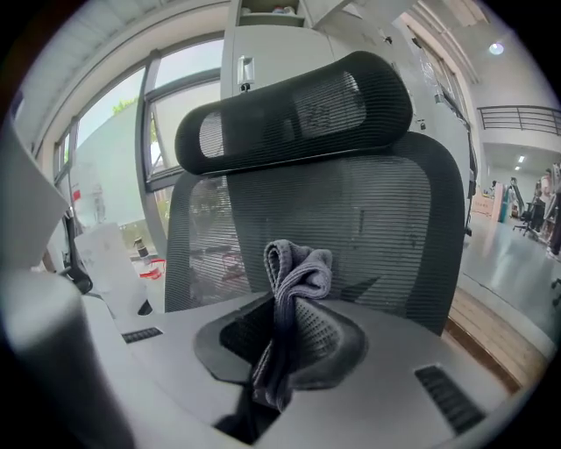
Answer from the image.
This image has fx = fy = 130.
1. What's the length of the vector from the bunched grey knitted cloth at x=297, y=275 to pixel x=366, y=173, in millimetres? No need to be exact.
about 150mm
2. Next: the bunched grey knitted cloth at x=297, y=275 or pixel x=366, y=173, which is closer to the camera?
the bunched grey knitted cloth at x=297, y=275
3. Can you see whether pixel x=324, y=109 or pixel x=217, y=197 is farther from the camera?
pixel x=217, y=197
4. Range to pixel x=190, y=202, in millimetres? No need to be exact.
about 261mm
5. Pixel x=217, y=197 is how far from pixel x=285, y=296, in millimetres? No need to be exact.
about 218mm
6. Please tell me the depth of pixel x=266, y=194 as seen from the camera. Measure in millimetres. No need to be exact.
about 201mm
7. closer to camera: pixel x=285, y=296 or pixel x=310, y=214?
pixel x=285, y=296
